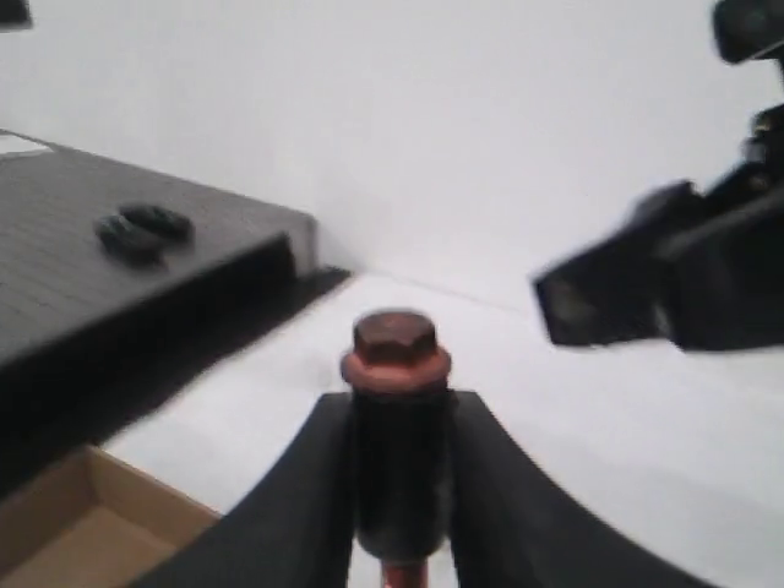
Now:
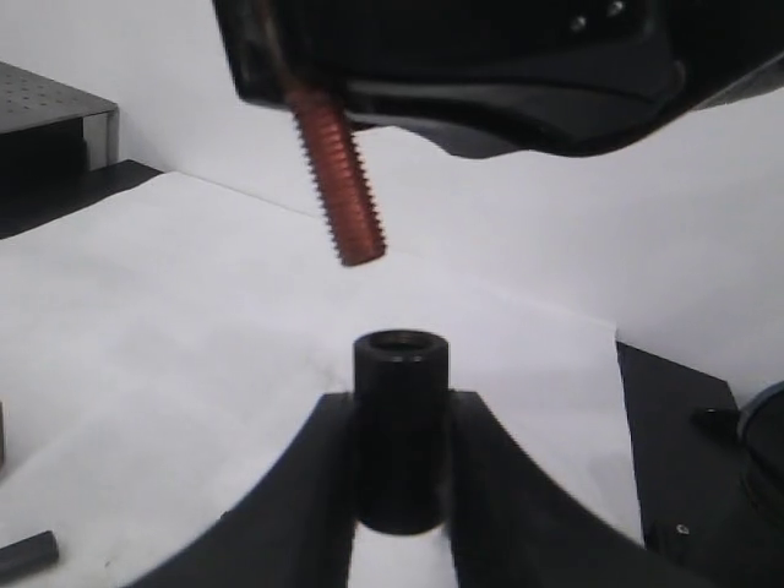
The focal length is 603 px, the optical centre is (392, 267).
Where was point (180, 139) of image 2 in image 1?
[369, 242]
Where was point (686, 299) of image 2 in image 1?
out of view
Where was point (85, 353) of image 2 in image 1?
hidden
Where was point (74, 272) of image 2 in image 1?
[286, 378]
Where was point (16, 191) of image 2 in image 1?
[238, 304]
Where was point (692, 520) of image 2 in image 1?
out of view
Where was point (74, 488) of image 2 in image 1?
out of view
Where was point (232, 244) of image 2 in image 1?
hidden
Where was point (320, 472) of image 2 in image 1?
on the gripper
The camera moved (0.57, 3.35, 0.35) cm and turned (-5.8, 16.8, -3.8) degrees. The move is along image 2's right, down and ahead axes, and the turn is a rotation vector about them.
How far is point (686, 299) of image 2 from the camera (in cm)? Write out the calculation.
Same point in image 1: out of view, so can't triangulate
Estimated depth ≈ 59.5 cm
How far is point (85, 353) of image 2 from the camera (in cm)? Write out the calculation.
Same point in image 1: hidden, so can't triangulate
Estimated depth ≈ 46.3 cm
